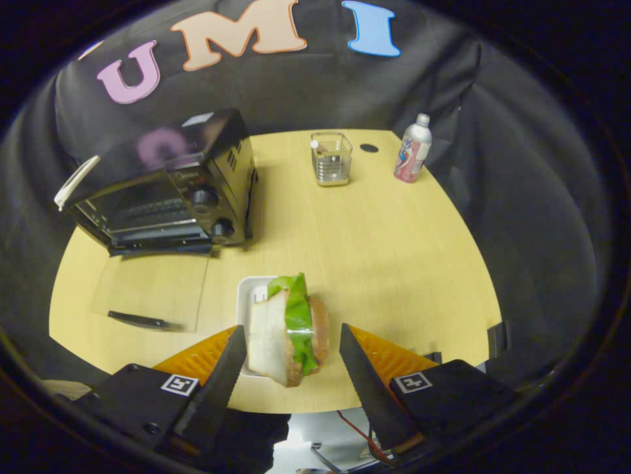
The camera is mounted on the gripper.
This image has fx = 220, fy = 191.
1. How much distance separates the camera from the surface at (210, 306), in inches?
Close to 11.5 in.
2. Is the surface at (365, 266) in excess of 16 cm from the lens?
Yes.
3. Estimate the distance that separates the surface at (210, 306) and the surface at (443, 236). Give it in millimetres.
I'd say 457 mm.
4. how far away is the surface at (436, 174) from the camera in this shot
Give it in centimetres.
87.1 cm or so.
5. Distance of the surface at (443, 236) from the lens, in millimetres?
Looks like 388 mm.
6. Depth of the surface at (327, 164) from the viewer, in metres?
Estimated at 0.426 m.
